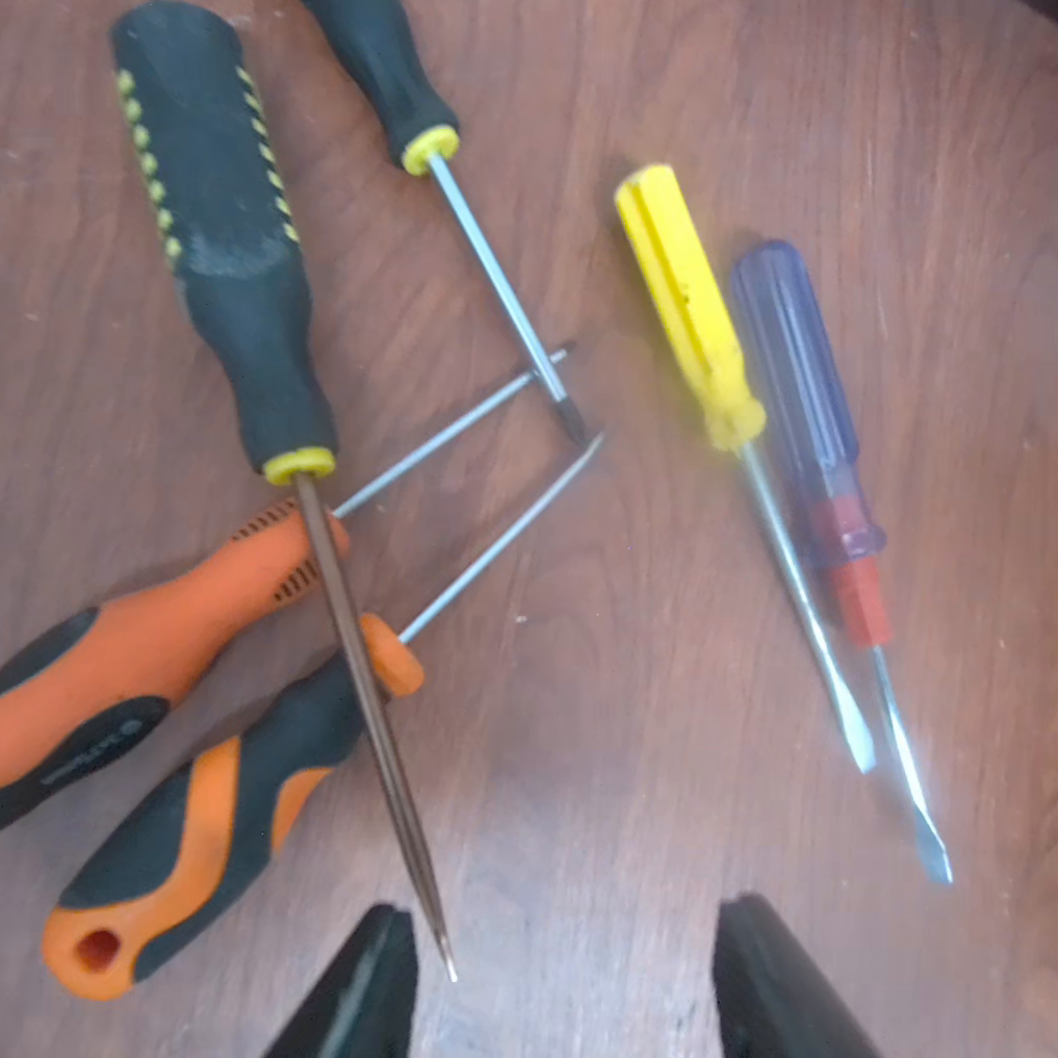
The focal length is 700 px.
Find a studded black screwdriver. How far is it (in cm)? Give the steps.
Location: (221, 228)
Endpoints: (161, 1), (429, 925)
Size in the image = √((429 − 161)² + (925 − 1)²) = 962 px
True size ≈ 17.6 cm
Distance = focal length × true size / size in the image = 700 × 17.6 / 962 = 12.8 cm
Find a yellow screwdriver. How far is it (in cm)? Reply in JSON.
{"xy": [682, 304], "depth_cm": 17.4}
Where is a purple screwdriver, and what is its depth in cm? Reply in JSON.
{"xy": [799, 371], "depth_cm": 18.1}
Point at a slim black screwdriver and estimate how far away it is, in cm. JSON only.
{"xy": [368, 36], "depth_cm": 15.6}
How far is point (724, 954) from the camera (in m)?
0.09
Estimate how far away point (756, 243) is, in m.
0.20
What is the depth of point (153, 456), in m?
0.15
